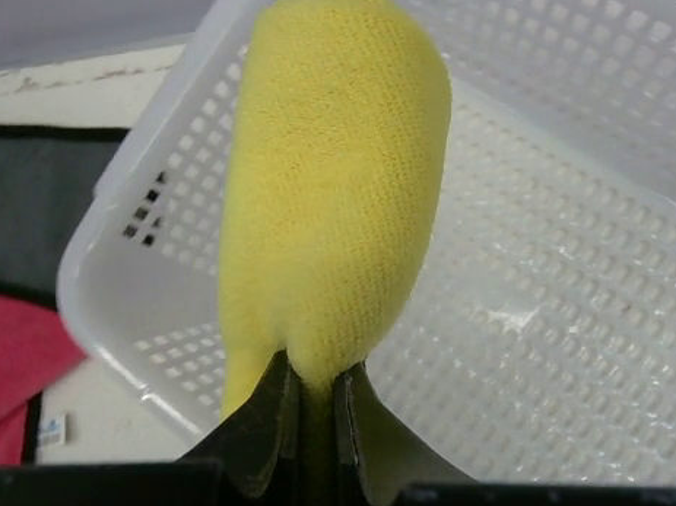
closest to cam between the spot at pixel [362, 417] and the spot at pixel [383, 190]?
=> For the spot at pixel [362, 417] versus the spot at pixel [383, 190], closer to the camera is the spot at pixel [362, 417].
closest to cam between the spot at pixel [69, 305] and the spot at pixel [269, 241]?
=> For the spot at pixel [69, 305] versus the spot at pixel [269, 241], closer to the camera is the spot at pixel [269, 241].
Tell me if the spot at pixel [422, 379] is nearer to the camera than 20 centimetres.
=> no
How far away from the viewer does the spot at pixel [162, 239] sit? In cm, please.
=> From the lens, the spot at pixel [162, 239] is about 28.7 centimetres away.
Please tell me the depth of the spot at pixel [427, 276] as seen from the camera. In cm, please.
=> From the lens, the spot at pixel [427, 276] is about 33.0 centimetres away.
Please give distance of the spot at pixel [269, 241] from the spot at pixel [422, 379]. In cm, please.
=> The spot at pixel [269, 241] and the spot at pixel [422, 379] sit about 21.7 centimetres from each other.
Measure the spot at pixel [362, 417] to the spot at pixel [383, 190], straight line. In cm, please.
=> A string stretched from the spot at pixel [362, 417] to the spot at pixel [383, 190] would measure 4.8 centimetres.
